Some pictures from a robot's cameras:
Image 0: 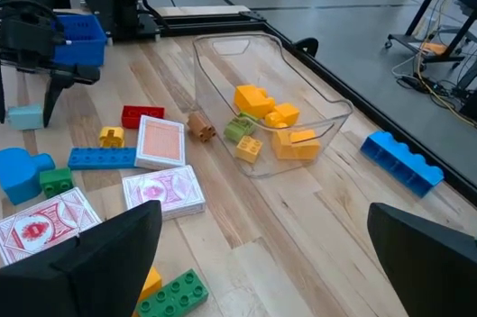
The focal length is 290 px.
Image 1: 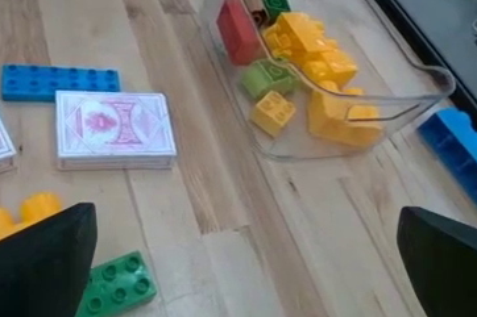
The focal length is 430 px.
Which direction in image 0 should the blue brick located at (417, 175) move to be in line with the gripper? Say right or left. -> left
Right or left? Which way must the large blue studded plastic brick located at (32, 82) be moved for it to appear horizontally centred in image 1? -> right
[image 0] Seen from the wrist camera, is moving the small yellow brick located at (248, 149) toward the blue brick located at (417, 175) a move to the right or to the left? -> right
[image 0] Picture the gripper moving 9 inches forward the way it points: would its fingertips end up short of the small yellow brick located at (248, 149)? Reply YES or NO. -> YES
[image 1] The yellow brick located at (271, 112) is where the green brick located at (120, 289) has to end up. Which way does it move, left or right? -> right
